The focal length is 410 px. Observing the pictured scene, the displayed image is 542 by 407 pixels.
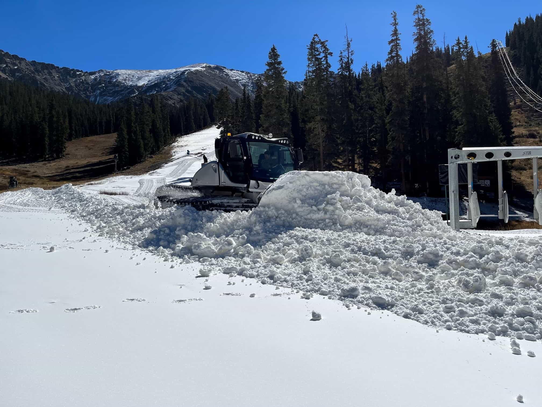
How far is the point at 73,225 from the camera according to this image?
12.1m

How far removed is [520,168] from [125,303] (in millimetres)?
40354

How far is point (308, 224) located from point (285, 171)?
507 centimetres

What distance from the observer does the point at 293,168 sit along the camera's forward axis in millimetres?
13570

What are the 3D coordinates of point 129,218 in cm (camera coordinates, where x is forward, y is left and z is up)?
(1130, 385, -42)

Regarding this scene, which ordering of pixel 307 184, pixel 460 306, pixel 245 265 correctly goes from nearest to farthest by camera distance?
1. pixel 460 306
2. pixel 245 265
3. pixel 307 184

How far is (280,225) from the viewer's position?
27.9 ft

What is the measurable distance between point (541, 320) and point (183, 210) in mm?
7993

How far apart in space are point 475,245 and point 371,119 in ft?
150

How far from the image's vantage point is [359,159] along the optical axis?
4822 centimetres

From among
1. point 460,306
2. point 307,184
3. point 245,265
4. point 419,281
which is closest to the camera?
point 460,306

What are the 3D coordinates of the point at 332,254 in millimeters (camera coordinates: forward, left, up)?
(6449, -954, -791)

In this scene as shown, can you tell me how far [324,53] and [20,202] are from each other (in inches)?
1169

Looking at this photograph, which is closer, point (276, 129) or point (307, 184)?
point (307, 184)

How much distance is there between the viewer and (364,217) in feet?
26.7

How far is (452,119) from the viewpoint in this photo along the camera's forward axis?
4100 centimetres

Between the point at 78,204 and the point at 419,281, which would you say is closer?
the point at 419,281

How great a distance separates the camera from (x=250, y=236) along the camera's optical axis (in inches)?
315

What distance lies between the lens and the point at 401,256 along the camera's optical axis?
6.16 meters

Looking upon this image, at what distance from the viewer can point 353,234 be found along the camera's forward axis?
24.6ft

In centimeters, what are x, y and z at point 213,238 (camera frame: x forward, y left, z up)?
(807, 112, -67)

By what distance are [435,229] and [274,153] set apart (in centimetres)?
686

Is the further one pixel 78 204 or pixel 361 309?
pixel 78 204
